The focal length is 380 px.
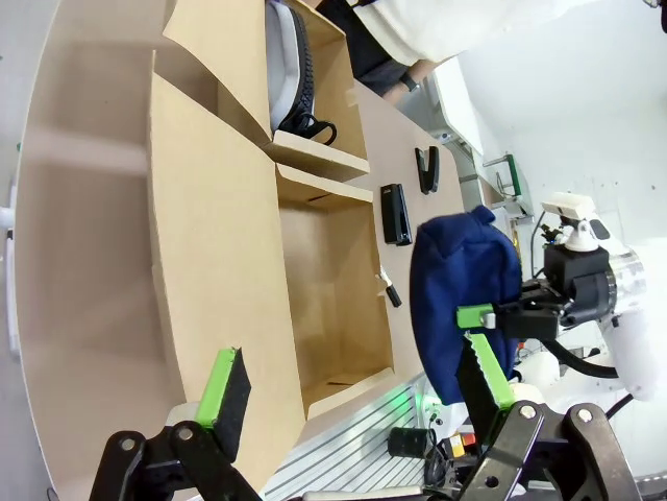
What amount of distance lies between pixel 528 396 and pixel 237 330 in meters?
0.175

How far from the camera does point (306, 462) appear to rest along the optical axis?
0.626 meters

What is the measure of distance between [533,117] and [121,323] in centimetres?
337.0

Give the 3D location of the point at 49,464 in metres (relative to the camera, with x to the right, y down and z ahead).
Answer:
(-0.225, 0.164, 0.201)

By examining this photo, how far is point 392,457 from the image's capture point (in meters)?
0.860

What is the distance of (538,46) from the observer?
1991mm

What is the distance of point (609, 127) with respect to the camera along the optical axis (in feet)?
8.224

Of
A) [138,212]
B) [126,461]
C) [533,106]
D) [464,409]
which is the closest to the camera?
[126,461]

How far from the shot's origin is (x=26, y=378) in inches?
8.11

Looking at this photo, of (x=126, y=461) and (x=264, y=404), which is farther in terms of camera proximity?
(x=264, y=404)

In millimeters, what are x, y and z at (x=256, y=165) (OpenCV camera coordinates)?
(-66, -78, 311)

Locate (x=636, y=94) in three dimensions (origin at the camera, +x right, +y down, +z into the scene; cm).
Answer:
(253.0, -135.8, 220.4)

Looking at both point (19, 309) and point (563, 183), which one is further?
point (563, 183)

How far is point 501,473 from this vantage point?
0.070m

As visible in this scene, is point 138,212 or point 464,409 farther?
point 464,409

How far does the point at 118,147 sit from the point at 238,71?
0.131 meters

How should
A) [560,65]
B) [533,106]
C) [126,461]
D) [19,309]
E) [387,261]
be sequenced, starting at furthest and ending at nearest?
[533,106]
[560,65]
[387,261]
[19,309]
[126,461]

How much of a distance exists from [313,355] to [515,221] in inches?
96.14

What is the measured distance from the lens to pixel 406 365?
69.8 centimetres

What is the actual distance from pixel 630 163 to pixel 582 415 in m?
3.518

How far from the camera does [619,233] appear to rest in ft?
8.405

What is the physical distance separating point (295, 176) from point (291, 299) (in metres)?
0.160

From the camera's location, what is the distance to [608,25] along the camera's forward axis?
163.6 centimetres
